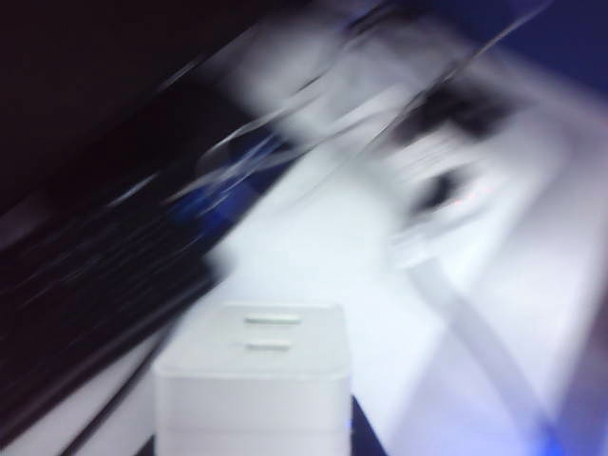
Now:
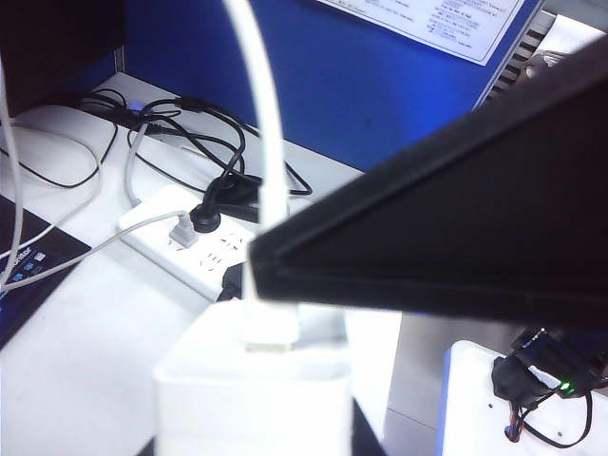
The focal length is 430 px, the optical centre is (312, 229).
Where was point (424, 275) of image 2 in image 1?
moved
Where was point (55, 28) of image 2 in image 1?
out of view
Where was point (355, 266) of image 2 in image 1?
moved
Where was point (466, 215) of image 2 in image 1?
out of view
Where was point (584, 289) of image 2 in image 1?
out of view
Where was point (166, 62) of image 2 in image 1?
out of view
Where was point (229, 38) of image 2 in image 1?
out of view
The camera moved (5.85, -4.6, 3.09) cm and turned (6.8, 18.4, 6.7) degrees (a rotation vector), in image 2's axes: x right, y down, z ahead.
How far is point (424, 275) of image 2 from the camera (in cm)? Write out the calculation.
Same point in image 1: it moved, so can't triangulate
Estimated depth ≈ 6.6 cm
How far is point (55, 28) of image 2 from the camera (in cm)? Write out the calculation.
Same point in image 1: out of view, so can't triangulate
Estimated depth ≈ 38.8 cm
